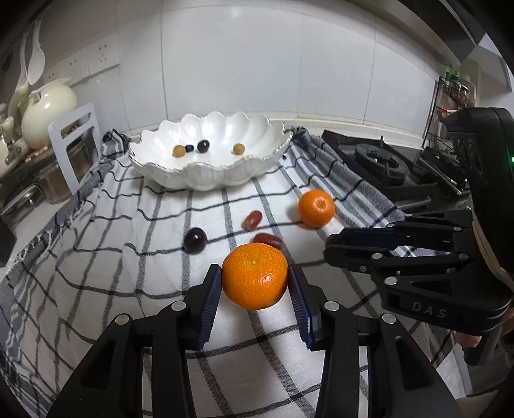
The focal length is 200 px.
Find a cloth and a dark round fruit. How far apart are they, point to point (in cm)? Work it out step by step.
Cloth: at (109, 256), depth ≈ 19.5 cm
Dark round fruit: at (195, 240), depth ≈ 19.9 cm
Offset across the image ≈ 12.2 cm
Depth offset = 19.9 - 19.5 = 0.4 cm
Distance = sqrt(offset across the image^2 + depth offset^2) = sqrt(12.2^2 + 0.4^2) = 12.2 cm
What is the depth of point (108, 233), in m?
0.222
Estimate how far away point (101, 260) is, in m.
0.188
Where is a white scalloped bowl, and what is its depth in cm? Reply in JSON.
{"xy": [215, 168], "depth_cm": 22.2}
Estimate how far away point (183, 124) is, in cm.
39.1
